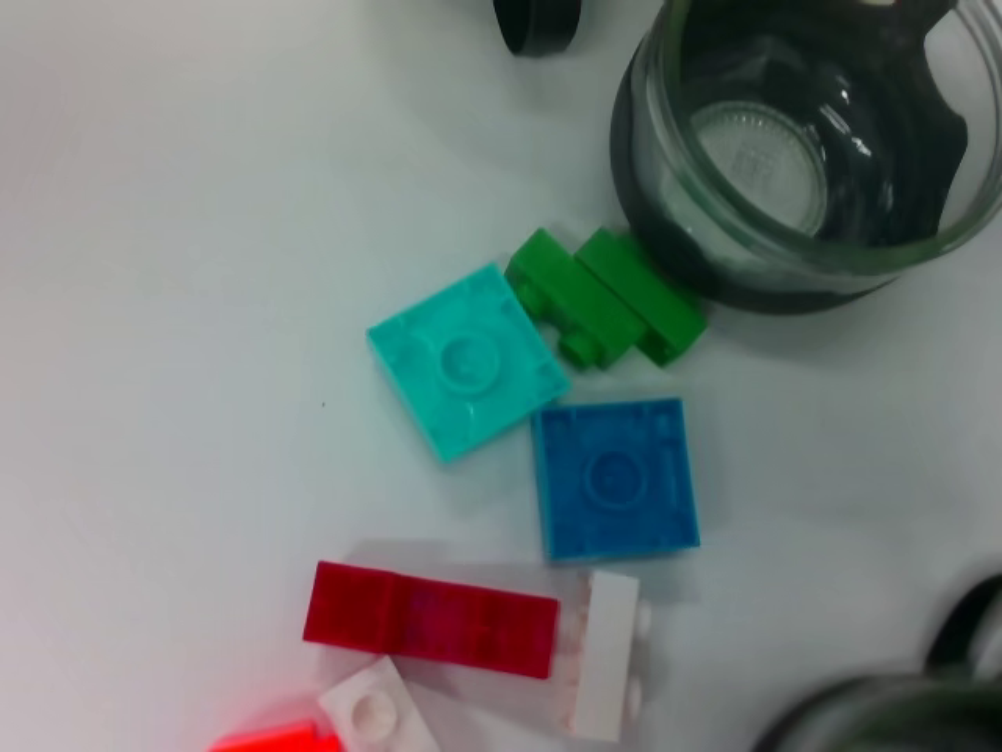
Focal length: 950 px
With x set to the dark red bar's center column, would img[:, x:] contain the green block at (601, 295)'s center?
yes
When swapping the dark red bar and the green block at (601, 295), which object travels toward the left of the frame: the green block at (601, 295) or the dark red bar?
the green block
If the gripper ignored the item closer to the image's bottom edge, which of the green block at (601, 295) or the dark red bar would it pick?
the green block
